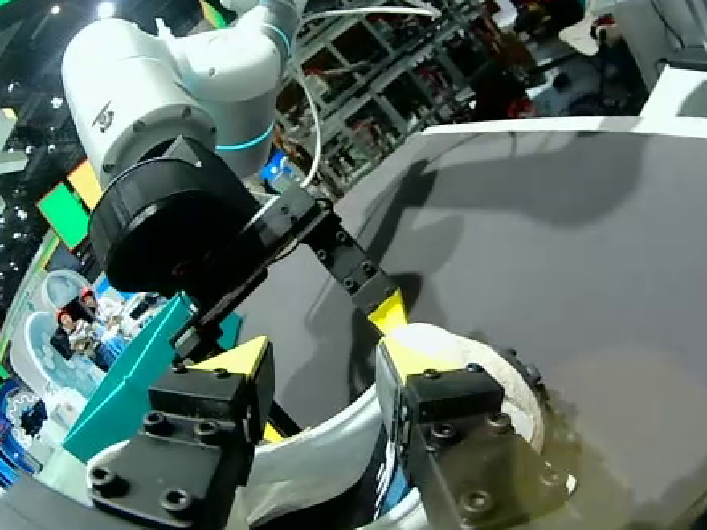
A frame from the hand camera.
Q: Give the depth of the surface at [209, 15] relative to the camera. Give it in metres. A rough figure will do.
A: roughly 4.8 metres
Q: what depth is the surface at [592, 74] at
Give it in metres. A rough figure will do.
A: roughly 1.7 metres
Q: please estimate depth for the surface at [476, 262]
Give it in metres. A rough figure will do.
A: roughly 0.3 metres
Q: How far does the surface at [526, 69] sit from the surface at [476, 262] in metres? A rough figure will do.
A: roughly 3.0 metres
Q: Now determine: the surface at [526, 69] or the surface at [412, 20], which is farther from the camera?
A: the surface at [526, 69]
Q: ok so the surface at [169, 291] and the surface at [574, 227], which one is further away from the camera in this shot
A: the surface at [574, 227]
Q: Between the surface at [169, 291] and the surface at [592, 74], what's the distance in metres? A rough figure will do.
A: roughly 2.7 metres
